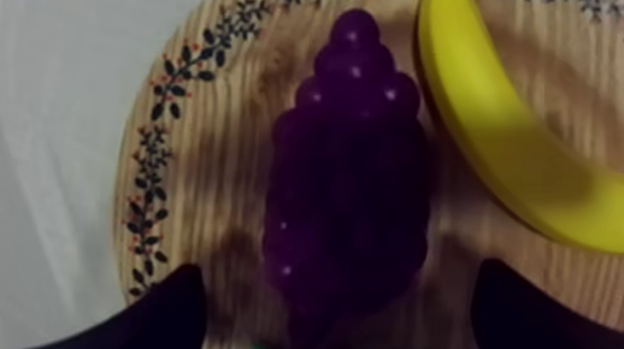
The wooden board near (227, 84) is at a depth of 22.0 cm.
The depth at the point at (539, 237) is 19.3 cm.
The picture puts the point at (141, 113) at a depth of 23.2 cm.
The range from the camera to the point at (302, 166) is 17.4 cm.
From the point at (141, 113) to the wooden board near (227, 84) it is 5.1 cm.
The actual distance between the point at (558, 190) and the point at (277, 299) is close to 14.3 cm.
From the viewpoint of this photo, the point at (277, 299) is 23.0 cm away.
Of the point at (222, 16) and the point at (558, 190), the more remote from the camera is the point at (222, 16).
